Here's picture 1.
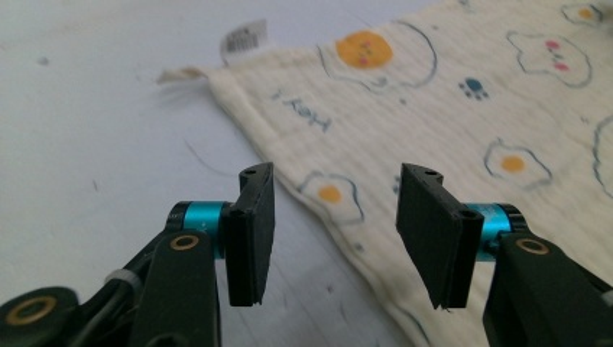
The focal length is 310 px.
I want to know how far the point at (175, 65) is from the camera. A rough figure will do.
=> That's 19cm.
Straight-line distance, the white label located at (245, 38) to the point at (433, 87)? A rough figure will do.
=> Around 12cm, point to point.
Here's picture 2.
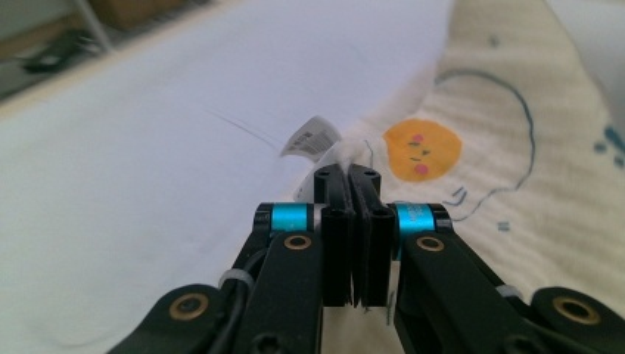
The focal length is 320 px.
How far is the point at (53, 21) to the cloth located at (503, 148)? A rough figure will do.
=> About 237cm, straight-line.
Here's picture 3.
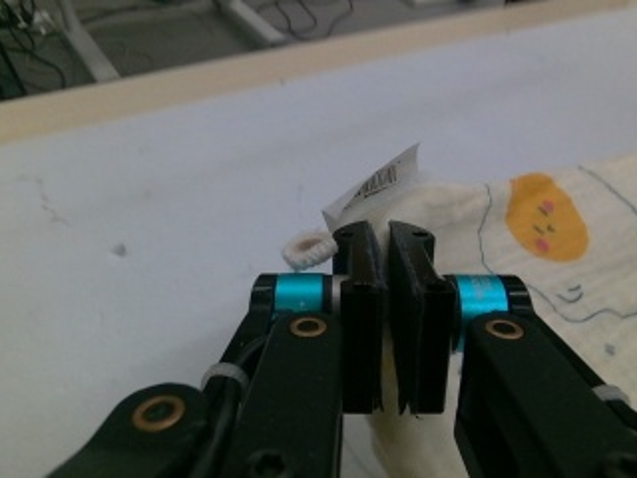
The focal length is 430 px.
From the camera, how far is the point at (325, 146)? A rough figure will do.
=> Estimated at 23cm.
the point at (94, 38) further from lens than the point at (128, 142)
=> yes
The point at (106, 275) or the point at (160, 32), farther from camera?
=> The point at (160, 32) is more distant.
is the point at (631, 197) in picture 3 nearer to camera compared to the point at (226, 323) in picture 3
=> no
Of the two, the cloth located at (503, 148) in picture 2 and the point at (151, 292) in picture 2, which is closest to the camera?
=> I'd say the point at (151, 292) in picture 2.
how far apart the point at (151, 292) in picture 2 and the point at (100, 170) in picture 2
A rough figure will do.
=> ~10cm
